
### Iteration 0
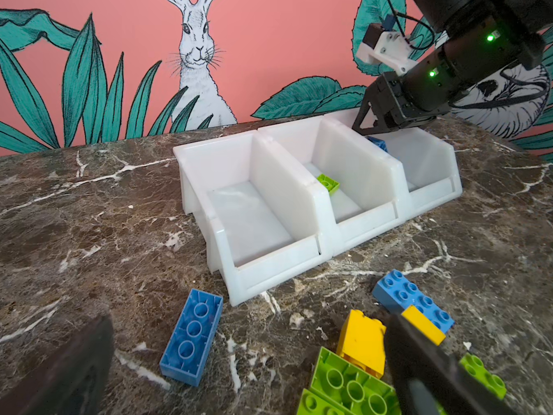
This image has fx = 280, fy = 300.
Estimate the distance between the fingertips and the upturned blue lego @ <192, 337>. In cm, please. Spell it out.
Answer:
Sixteen centimetres.

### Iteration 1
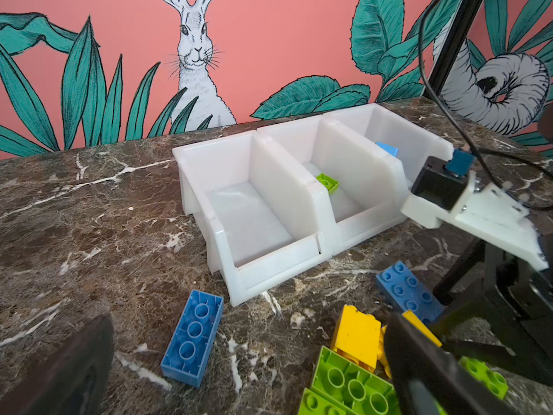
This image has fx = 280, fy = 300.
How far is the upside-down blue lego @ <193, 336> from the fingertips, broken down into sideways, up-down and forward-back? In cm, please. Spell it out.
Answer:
Four centimetres to the left, thirteen centimetres down, nine centimetres forward.

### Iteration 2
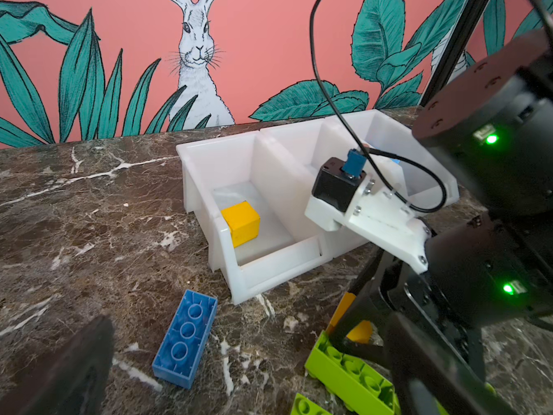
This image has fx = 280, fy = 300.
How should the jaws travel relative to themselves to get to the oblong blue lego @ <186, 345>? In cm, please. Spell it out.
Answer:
Five centimetres to the left, thirteen centimetres down, eight centimetres forward.
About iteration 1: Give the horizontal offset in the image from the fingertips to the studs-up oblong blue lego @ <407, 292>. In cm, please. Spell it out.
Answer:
Seventeen centimetres to the right.

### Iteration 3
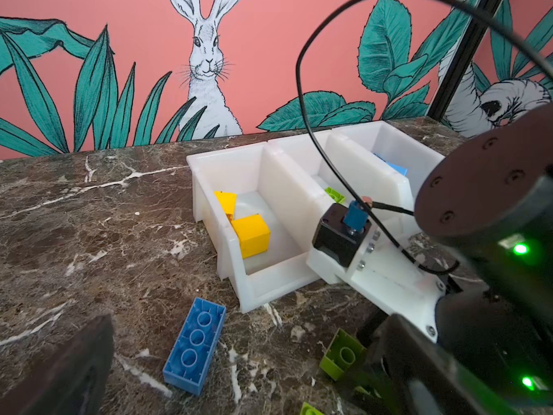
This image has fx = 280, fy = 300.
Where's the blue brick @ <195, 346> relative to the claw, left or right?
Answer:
Left.
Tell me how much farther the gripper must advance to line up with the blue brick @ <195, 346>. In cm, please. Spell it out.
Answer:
Nine centimetres.

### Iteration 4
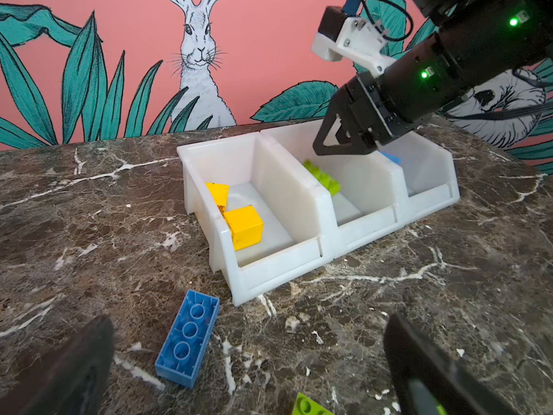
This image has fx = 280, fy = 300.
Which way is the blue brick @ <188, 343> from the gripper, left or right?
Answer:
Left.

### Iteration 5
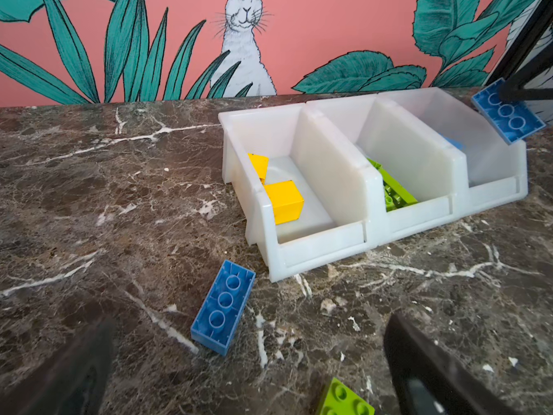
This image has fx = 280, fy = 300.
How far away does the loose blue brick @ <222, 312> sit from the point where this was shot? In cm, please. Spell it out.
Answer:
Twenty-three centimetres.
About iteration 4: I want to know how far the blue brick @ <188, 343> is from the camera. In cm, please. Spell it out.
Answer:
Twenty-three centimetres.
